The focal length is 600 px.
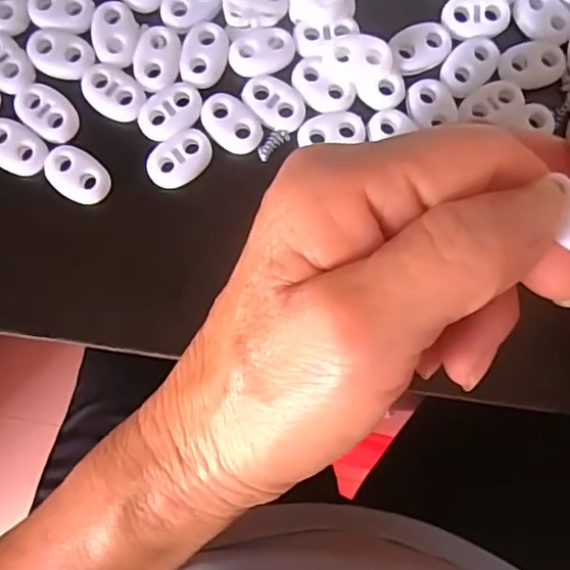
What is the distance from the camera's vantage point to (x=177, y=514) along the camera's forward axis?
0.15 metres

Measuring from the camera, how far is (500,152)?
134 mm

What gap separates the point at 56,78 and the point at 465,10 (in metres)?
0.14

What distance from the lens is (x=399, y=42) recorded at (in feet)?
0.67

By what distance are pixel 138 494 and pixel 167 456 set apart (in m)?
0.01

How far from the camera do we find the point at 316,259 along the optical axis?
5.00 inches

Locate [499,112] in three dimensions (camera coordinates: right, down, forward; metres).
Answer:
(0.071, -0.057, 0.200)

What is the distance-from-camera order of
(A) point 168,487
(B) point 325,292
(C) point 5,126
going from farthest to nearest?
(C) point 5,126
(A) point 168,487
(B) point 325,292

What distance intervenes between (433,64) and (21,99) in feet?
0.46

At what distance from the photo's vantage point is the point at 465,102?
20.3 cm

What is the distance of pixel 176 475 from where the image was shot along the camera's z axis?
0.14 m

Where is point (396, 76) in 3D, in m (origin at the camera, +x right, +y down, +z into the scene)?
(0.038, -0.070, 0.202)

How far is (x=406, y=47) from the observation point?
0.20 m

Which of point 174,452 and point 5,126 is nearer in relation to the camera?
point 174,452

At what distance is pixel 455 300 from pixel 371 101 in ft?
0.36

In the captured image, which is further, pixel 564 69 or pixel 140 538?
pixel 564 69

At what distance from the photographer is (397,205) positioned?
130 mm

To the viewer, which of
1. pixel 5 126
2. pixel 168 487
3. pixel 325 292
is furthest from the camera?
pixel 5 126

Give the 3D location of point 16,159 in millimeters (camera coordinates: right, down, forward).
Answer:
(-89, -42, 199)

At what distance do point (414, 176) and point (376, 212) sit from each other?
12 mm

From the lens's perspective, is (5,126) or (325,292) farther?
(5,126)

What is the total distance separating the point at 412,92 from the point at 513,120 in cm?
3.5

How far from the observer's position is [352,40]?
19.7 centimetres
